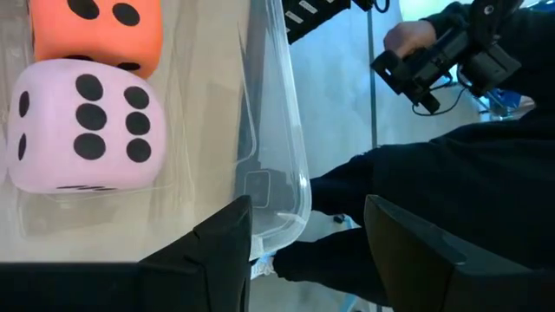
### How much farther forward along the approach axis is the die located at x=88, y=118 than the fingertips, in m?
around 0.071 meters

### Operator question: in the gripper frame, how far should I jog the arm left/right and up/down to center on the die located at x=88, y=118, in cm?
left 12.8 centimeters; up 2.1 centimeters

